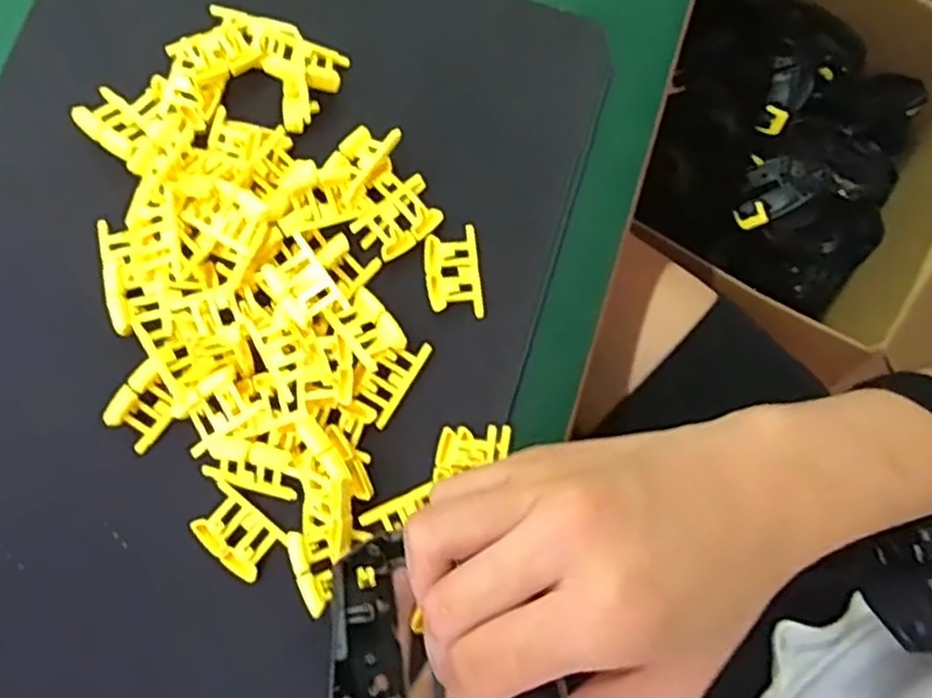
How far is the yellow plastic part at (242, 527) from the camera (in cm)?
33.1
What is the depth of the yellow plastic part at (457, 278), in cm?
35.8
